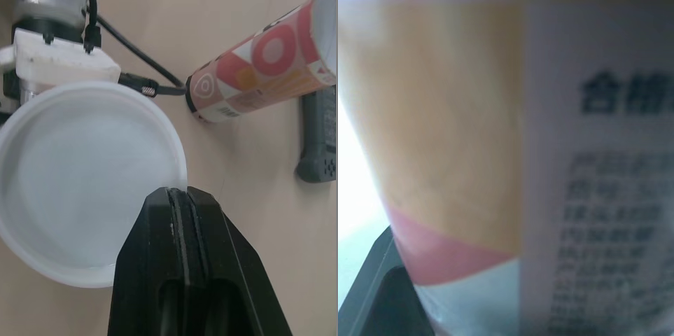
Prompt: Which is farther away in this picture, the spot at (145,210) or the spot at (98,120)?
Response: The spot at (98,120).

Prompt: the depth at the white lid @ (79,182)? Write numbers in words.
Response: Ten centimetres.

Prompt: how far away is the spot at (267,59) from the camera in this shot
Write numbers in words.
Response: Twenty-two centimetres.

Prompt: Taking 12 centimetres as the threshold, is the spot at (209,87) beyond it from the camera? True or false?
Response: True.

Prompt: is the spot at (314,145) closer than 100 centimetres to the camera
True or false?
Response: True.

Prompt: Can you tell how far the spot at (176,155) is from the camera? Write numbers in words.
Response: Ten centimetres.

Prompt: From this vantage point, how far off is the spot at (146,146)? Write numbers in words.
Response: Ten centimetres.

